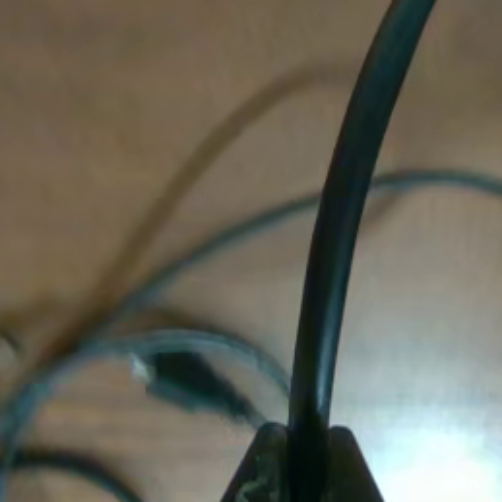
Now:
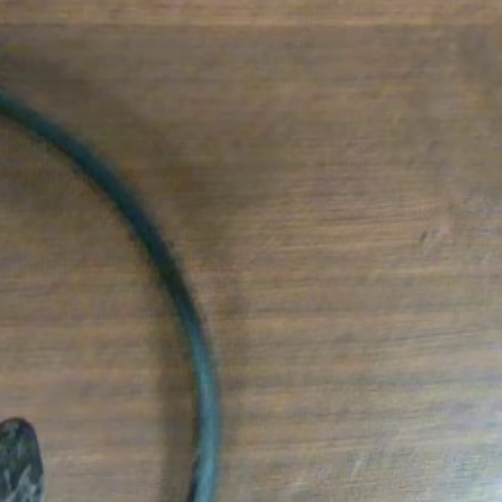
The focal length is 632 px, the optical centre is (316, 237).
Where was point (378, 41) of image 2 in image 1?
out of view
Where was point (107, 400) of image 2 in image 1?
out of view
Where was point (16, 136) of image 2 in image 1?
out of view
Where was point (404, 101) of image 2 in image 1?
out of view
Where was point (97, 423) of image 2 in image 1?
out of view
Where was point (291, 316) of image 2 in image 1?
out of view
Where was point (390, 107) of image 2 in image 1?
out of view
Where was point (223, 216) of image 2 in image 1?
out of view
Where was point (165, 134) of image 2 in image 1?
out of view
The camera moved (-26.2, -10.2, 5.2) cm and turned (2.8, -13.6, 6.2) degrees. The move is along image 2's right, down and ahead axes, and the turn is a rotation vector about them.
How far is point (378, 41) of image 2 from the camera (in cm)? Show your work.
Same point in image 1: out of view, so can't triangulate
Depth by eye ~ 15.7 cm
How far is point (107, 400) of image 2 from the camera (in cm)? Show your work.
Same point in image 1: out of view, so can't triangulate
Depth by eye ~ 15.1 cm
